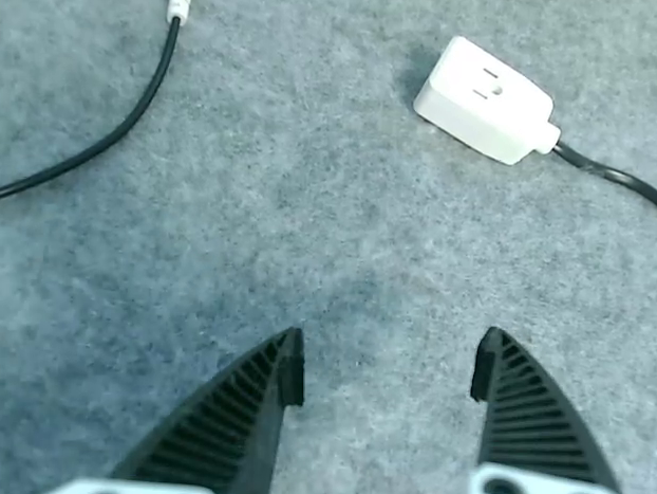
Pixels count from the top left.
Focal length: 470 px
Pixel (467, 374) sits 16.5 centimetres from the camera.
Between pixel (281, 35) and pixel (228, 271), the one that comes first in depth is pixel (228, 271).
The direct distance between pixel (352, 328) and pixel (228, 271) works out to 4.7 centimetres.
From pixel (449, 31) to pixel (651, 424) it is 18.4 centimetres.
